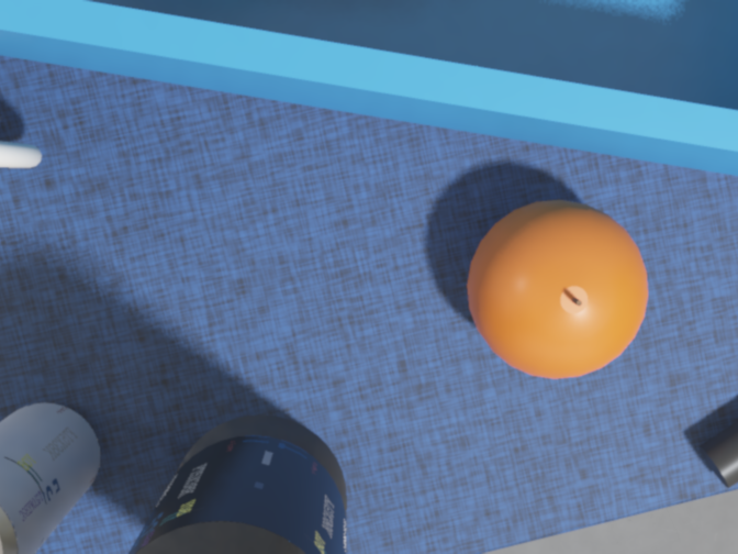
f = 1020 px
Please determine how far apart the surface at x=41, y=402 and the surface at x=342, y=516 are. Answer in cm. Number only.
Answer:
16.7
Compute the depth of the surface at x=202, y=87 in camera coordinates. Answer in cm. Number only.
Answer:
49.2
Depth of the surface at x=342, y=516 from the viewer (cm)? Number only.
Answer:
46.4
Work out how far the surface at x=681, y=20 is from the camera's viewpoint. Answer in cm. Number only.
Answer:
49.8
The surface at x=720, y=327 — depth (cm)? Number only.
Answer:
51.8
